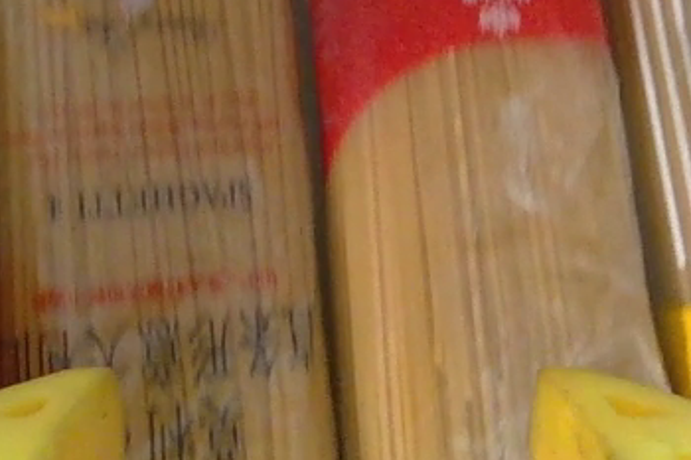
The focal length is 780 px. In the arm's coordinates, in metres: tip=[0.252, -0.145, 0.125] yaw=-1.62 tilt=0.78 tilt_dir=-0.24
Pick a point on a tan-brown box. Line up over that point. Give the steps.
Tan-brown box: pixel (135, 216)
Spot straight below the gripper: (256, 391)
Gap right in the image: about -0.029 m
Gap up in the image: about 0.038 m
Image right, in the arm's axes = (cos(yaw), sin(yaw)) = (cos(-1.62), sin(-1.62)) = (-0.049, -0.999)
Image up, in the arm's axes = (-sin(yaw), cos(yaw)) = (0.999, -0.049)
Move = gap right * image right + gap up * image up = -0.029 * (-0.049, -0.999) + 0.038 * (0.999, -0.049) = (0.039, 0.027) m
New position = tip + move = (0.252, -0.145) + (0.039, 0.027) = (0.291, -0.118) m
Distance to move = sqrt(0.039^2 + 0.027^2) = 0.047 m
Lined up already (within 0.02 m)? 0.047 >= 0.02, so no
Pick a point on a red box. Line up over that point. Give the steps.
Red box: pixel (472, 196)
Spot straight below the gripper: (256, 391)
Gap right in the image: about 0.051 m
Gap up in the image: about 0.045 m
Image right, in the arm's axes = (cos(yaw), sin(yaw)) = (cos(-1.62), sin(-1.62)) = (-0.049, -0.999)
Image up, in the arm's axes = (-sin(yaw), cos(yaw)) = (0.999, -0.049)
Move = gap right * image right + gap up * image up = 0.051 * (-0.049, -0.999) + 0.045 * (0.999, -0.049) = (0.042, -0.053) m
New position = tip + move = (0.252, -0.145) + (0.042, -0.053) = (0.294, -0.198) m
Distance to move = sqrt(0.042^2 + (-0.053)^2) = 0.068 m
Lined up already (within 0.02 m)? 0.068 >= 0.02, so no
